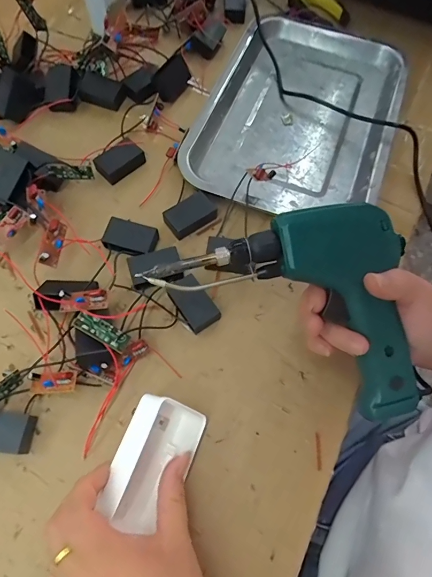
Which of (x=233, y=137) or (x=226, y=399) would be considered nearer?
(x=226, y=399)

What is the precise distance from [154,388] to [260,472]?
0.358 feet

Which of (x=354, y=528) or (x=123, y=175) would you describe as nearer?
(x=354, y=528)

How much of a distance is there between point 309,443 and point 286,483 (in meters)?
0.035

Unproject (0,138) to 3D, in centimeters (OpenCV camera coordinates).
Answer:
(-22.4, -15.6, 37.4)

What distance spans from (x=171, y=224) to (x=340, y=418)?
23.8cm

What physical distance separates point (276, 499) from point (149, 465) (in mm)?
101

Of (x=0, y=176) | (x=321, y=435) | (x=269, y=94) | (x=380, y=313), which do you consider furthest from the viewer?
(x=269, y=94)

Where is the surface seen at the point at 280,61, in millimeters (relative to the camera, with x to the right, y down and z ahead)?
(85, -297, 472)

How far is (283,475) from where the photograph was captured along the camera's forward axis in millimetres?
285

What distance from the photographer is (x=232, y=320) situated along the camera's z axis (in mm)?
335

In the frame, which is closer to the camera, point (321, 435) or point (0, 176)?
point (321, 435)

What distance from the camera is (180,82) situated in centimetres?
44.6

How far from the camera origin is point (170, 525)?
0.233 meters

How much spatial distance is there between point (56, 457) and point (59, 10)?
0.573 m

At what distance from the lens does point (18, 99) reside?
15.88 inches

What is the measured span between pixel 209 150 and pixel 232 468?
324 millimetres

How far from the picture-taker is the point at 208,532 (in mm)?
270

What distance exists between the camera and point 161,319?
332 mm

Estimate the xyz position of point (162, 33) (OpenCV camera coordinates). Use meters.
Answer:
(-0.073, -0.350, 0.494)

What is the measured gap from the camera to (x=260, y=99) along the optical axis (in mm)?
443

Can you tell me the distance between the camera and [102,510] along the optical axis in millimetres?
229

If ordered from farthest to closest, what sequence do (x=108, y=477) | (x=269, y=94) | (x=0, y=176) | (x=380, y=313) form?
(x=269, y=94)
(x=0, y=176)
(x=380, y=313)
(x=108, y=477)
